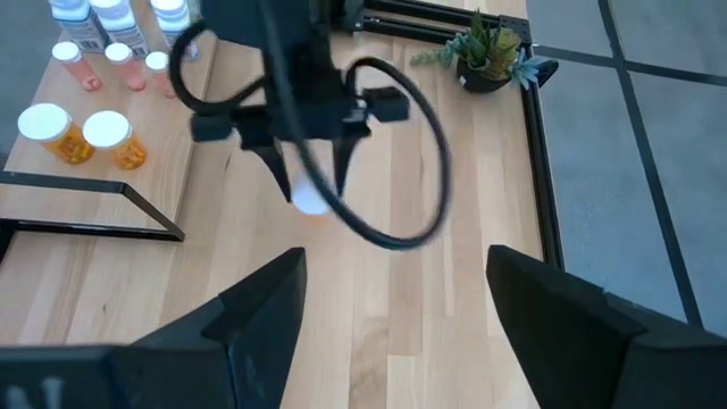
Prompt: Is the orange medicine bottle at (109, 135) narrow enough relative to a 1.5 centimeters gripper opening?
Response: No

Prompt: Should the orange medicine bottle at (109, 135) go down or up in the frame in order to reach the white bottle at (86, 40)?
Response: up

